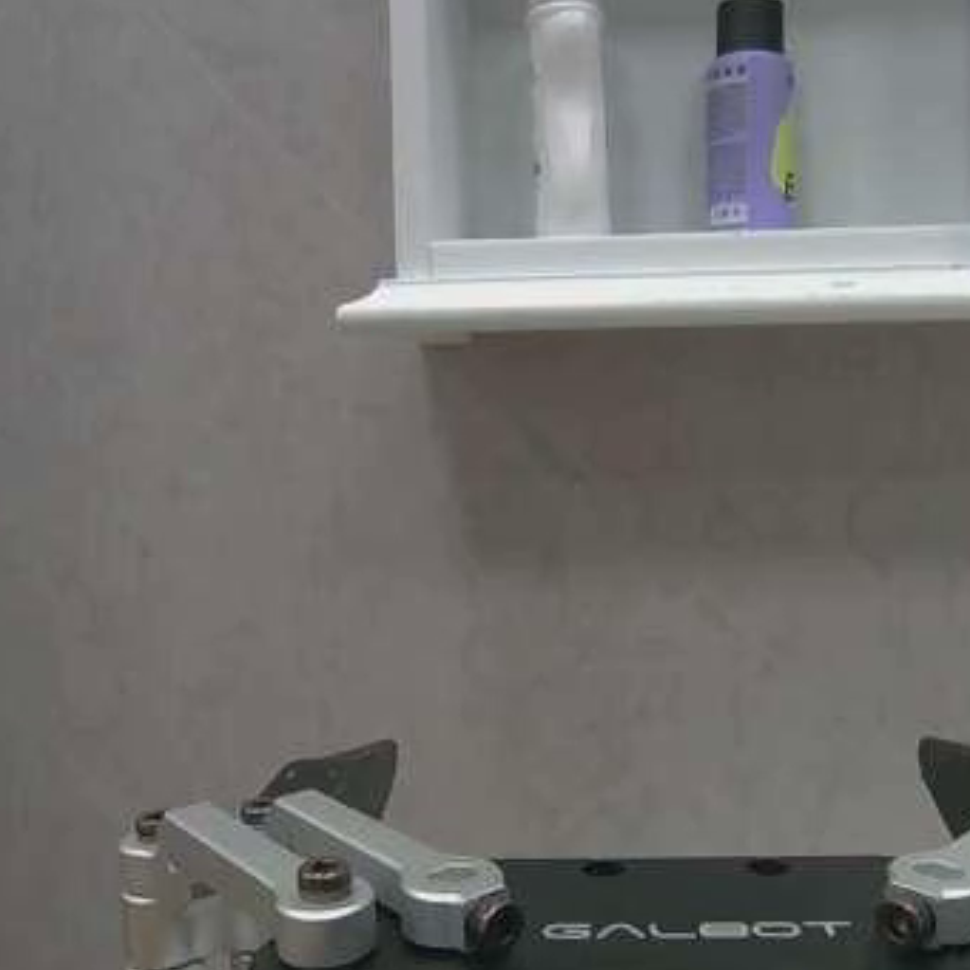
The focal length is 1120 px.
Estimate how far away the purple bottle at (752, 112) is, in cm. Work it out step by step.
True size ≈ 4.2 cm
Edges: (706, 114), (791, 111)
Apparent size = √((791 - 706)² + (114 - 111)²) = 85 px
Depth = focal length · true size / apparent size = 1120 · 4.2 / 85 = 55.3 cm
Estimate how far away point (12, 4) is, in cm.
65.5
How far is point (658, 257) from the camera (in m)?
0.512
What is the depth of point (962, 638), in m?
0.610
